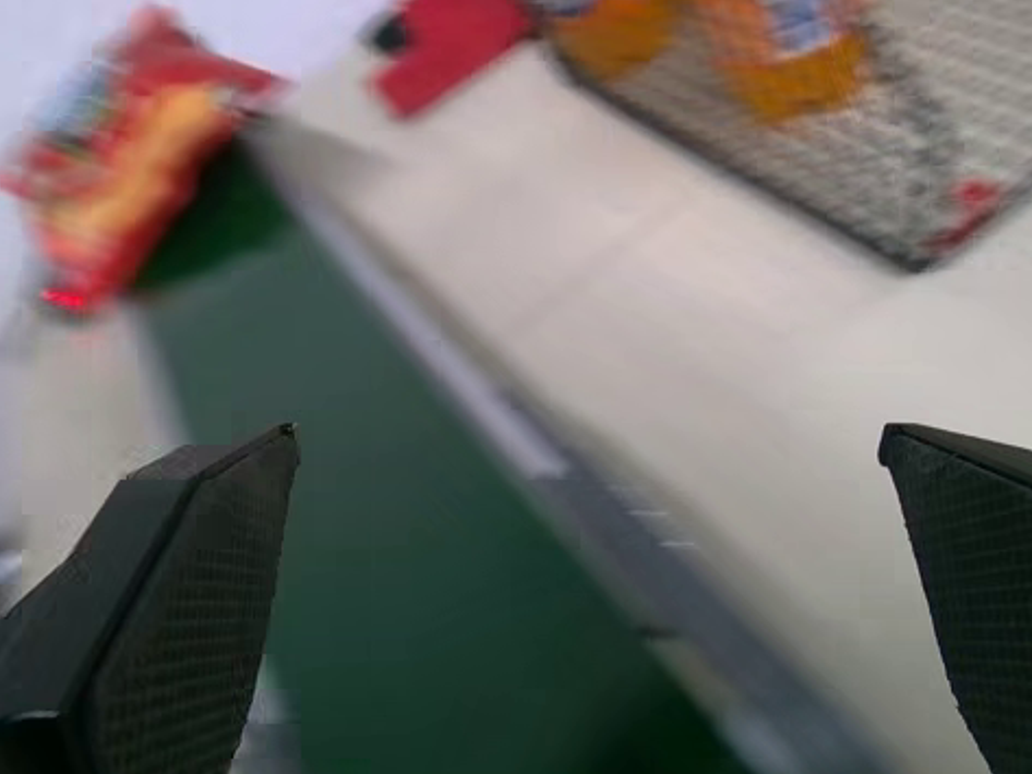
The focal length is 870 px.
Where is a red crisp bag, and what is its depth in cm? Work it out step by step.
Location: (105, 168)
Endpoints: (42, 252), (199, 46)
Size in the image = √((199 − 42)² + (252 − 46)²) = 259 px
Real size ≈ 14.0 cm
Distance = focal length × real size / size in the image = 870 × 14.0 / 259 = 47.0 cm
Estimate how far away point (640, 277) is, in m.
0.338
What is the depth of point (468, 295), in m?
0.386
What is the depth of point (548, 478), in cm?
20.3
